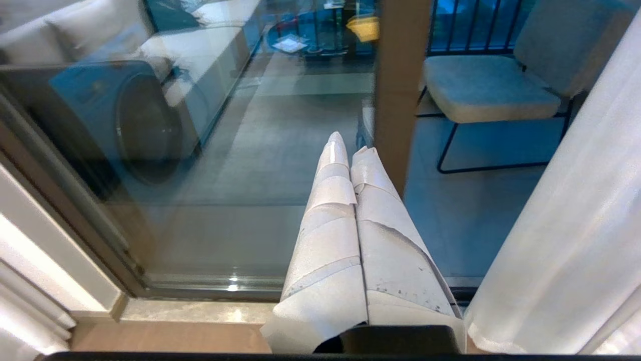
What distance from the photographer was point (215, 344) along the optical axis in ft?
3.76

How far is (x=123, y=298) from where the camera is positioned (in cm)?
131.1

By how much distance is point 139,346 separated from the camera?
118.6 cm

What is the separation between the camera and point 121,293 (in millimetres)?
1301

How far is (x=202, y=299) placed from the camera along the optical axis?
1278 mm

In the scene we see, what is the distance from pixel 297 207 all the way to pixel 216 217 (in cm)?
25.6

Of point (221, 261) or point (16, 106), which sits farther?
point (221, 261)

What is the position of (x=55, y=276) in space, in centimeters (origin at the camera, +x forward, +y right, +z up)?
(105.7, -88.6, -29.2)

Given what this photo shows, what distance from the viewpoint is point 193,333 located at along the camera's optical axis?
1.19m

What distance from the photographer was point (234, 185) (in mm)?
841

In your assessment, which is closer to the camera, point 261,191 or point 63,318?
point 261,191

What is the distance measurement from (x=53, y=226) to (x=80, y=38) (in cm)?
69.7

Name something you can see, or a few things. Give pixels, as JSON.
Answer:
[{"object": "balcony door", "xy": [398, 89]}]

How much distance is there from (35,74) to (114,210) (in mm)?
435

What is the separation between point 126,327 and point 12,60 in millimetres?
1007

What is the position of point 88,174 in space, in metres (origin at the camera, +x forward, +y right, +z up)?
(0.885, -0.650, 0.037)

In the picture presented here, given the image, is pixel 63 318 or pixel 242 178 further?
pixel 63 318

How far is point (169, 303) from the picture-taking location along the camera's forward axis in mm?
1292
